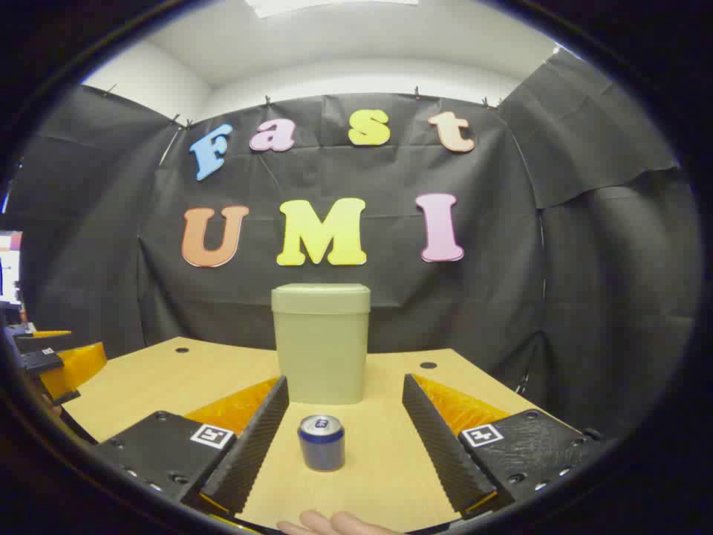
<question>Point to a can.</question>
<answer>[321, 442]</answer>
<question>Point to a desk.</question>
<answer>[166, 383]</answer>
